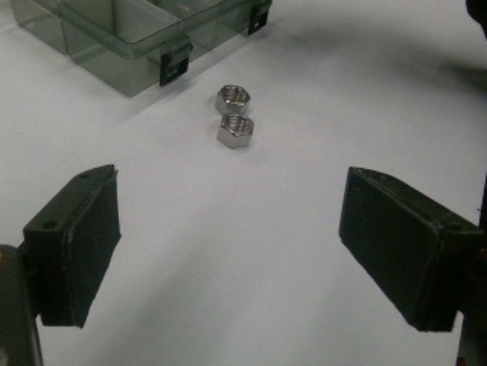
I need the width of the nut @ (235, 128). Round it. Write numbers in words.

Two centimetres

Report the depth value at the nut @ (235, 128). Round it. Write numbers in words.

Twenty centimetres

